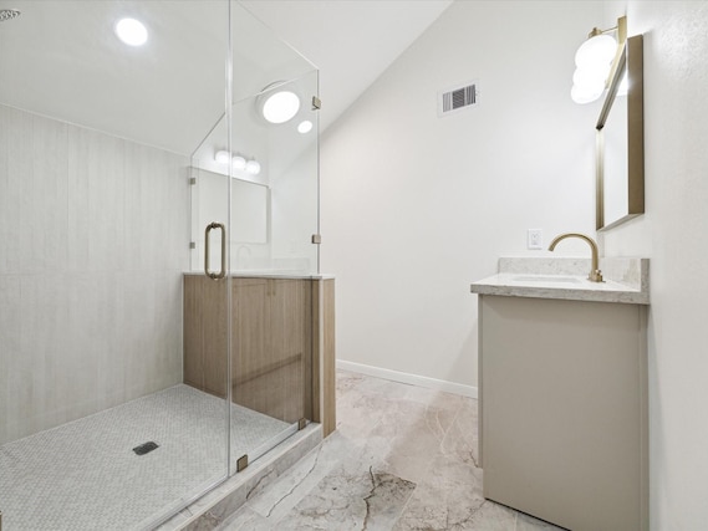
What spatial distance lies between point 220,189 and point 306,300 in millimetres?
756

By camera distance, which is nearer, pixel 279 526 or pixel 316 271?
pixel 279 526

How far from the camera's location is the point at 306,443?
164 cm

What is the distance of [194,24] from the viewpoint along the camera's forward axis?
1.66 meters

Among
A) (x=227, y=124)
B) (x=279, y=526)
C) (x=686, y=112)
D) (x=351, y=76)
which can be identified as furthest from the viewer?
(x=351, y=76)

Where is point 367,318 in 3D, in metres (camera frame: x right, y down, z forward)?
(0.11, 0.45, 2.77)

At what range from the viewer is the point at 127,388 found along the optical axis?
1.98 metres

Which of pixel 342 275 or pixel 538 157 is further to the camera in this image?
pixel 342 275

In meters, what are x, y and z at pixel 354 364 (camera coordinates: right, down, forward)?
(-0.01, 0.86, 2.84)

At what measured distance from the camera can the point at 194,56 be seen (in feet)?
5.74

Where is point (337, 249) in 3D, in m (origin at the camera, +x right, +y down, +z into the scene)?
(-0.15, -0.15, 2.93)

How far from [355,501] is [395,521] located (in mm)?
173

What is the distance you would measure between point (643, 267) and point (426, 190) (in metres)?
1.58

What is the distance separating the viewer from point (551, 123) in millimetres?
2057

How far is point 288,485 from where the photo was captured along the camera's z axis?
1.39m

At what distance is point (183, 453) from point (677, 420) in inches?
70.6

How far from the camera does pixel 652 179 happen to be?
3.42ft

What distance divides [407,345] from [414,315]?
25 cm

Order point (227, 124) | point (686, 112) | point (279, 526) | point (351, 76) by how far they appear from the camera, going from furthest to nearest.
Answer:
point (351, 76), point (227, 124), point (279, 526), point (686, 112)

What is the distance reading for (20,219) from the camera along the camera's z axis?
5.06ft

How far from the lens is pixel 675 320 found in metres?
0.84

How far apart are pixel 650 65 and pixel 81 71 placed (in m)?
2.41

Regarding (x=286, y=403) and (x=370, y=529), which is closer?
(x=370, y=529)
